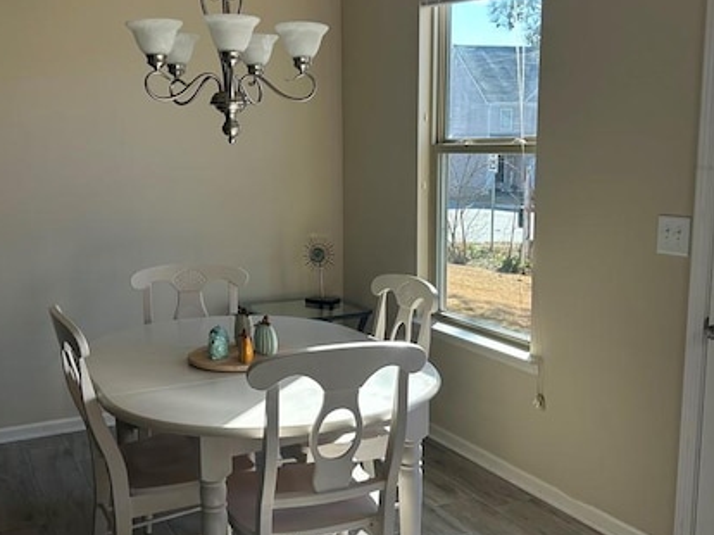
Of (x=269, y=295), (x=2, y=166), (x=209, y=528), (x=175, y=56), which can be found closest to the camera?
(x=209, y=528)

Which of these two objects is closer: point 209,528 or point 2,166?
point 209,528

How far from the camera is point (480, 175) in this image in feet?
11.7

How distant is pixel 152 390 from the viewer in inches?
90.6

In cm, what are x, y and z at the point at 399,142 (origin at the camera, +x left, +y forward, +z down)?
(-21, 395, -61)

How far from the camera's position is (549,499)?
318 cm

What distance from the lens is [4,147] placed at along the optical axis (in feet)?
12.2

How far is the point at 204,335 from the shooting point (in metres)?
2.99

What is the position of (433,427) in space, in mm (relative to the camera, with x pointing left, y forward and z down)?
(-370, 3888, 770)

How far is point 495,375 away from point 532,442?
12.9 inches

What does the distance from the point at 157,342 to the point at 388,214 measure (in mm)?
1596

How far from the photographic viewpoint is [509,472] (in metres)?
3.39

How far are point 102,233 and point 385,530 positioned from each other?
2413 mm

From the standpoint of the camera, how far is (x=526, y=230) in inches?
130

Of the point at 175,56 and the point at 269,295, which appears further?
the point at 269,295

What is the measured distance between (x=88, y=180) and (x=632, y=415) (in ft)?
8.73

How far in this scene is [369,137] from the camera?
13.8ft

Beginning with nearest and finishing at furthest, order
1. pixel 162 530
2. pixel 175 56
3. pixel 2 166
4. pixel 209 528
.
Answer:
pixel 209 528
pixel 175 56
pixel 162 530
pixel 2 166

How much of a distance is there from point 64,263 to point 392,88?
70.6 inches

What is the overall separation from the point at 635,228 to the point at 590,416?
0.72 m

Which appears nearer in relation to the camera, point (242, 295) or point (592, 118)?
point (592, 118)

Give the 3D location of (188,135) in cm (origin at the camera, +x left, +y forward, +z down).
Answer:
(84, 408, -66)

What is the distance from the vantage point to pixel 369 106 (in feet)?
13.7
